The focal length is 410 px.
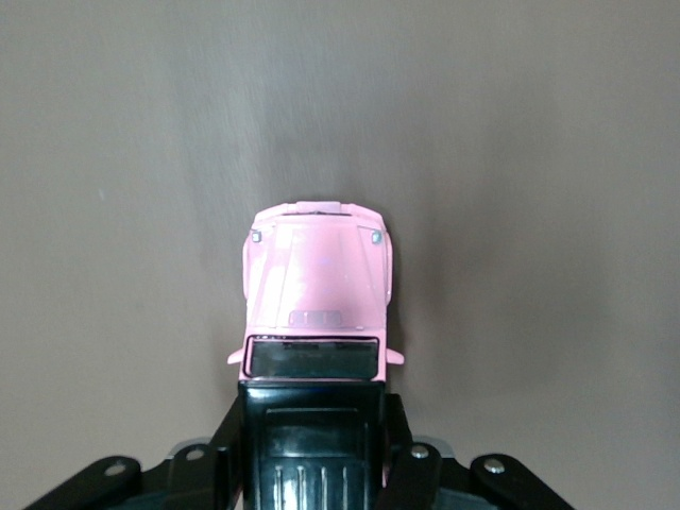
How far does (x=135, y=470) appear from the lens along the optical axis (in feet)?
0.355

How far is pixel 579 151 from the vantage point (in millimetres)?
148

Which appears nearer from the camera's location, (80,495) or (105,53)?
(80,495)

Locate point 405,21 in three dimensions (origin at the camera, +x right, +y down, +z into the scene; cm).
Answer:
(2.2, -8.4, 14.4)

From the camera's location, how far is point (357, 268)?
0.133 m

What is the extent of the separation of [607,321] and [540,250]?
1.53 inches

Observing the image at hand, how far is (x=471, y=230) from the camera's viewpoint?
0.504ft

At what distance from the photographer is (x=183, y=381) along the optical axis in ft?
0.548

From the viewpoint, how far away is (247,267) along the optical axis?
0.455ft

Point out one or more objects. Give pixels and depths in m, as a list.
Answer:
- jeep (316,288): 0.132 m

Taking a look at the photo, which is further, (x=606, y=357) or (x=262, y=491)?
(x=606, y=357)

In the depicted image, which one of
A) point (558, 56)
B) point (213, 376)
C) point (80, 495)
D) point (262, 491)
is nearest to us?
point (80, 495)

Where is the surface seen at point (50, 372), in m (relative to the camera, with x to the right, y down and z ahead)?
(-0.121, 0.047, 0.169)

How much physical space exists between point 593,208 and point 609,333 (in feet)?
0.160

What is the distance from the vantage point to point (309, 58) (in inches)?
5.79

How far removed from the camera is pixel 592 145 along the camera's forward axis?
0.148 metres

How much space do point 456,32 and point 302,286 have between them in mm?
104

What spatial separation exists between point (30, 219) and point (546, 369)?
0.690ft
